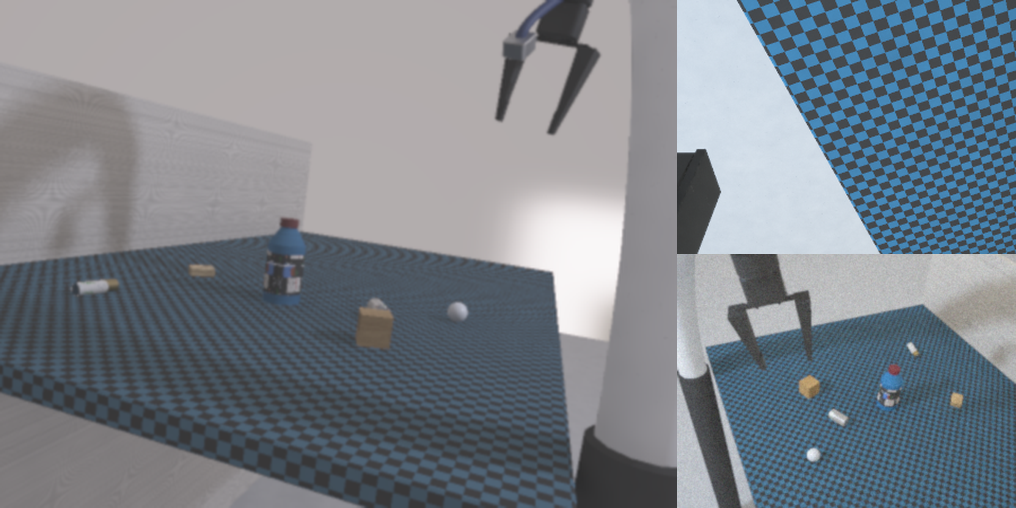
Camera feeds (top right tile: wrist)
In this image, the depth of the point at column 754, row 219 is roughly 6 ft.
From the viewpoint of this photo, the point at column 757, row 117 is 5 ft away.
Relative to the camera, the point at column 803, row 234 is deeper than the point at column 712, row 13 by 2 ft.
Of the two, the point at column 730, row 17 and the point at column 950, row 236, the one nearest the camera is the point at column 950, row 236.
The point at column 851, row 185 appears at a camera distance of 2 ft.
